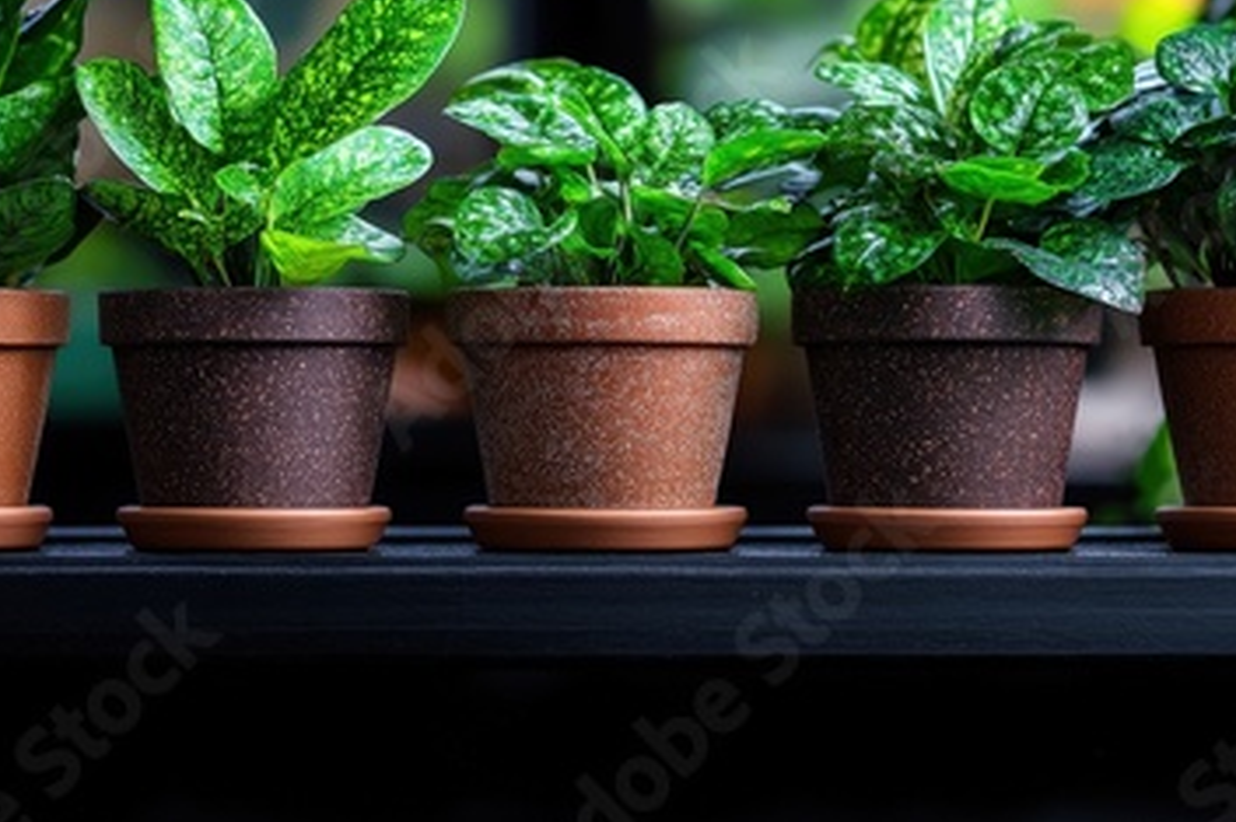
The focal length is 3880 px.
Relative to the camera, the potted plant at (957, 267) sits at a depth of one hundred fifty-one centimetres.
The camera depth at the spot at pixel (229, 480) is one hundred forty-seven centimetres.
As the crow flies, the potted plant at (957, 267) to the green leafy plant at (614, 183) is fourteen centimetres.
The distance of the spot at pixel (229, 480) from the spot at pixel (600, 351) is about fifteen centimetres.
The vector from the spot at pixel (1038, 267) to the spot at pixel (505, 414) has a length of twenty-one centimetres.
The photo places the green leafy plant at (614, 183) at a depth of one hundred fifty centimetres.
